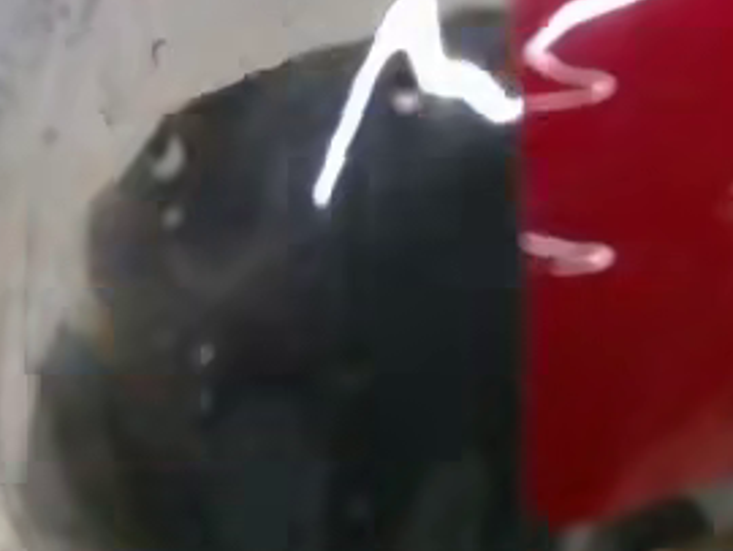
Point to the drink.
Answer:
[324,492]

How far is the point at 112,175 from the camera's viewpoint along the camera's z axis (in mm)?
138

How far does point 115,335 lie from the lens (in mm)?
121

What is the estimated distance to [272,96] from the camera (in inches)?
5.48

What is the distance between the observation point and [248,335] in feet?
0.381

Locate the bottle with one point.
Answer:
[536, 302]

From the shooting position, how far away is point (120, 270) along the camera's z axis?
127mm
